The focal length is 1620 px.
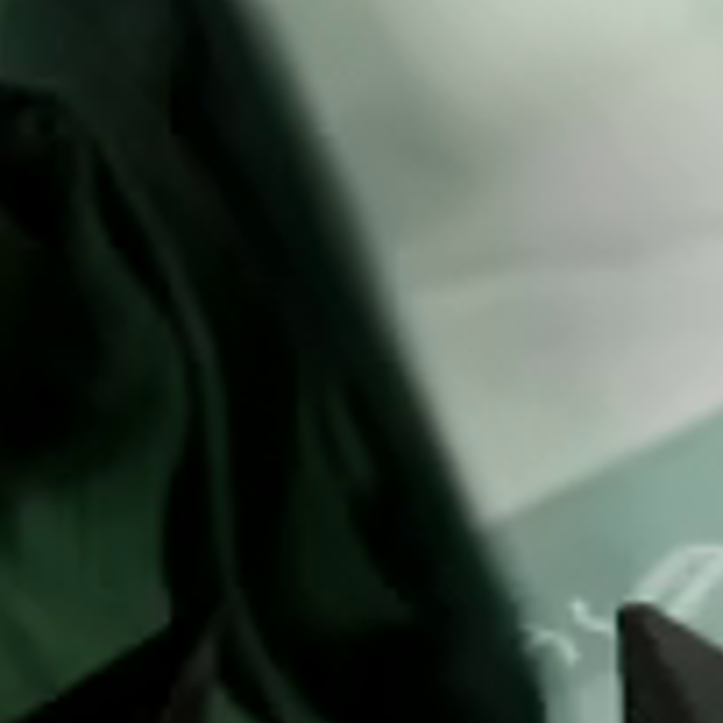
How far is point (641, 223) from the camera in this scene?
22.0cm

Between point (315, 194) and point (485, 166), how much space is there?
1.15 inches

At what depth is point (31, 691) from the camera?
0.963 ft

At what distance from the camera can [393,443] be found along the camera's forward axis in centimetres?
25.1

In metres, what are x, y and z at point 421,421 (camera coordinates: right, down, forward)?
(0.009, 0.009, 0.252)

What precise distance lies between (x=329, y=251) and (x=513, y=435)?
0.130ft

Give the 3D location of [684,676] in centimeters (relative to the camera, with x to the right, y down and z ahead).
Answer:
(3.4, 3.3, 16.9)

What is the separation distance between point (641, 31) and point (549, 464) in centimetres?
6.7

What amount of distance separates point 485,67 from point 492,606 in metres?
0.085

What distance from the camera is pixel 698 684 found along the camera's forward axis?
0.167 meters

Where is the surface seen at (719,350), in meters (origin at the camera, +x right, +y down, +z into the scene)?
(0.048, -0.001, 0.219)

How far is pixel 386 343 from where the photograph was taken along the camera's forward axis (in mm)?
251

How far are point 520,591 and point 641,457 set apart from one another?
3.4 cm

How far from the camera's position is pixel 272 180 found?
246 millimetres

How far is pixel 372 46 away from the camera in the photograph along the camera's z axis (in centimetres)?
23.7

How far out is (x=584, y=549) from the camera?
0.243 m

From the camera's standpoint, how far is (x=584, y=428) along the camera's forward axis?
23.6cm
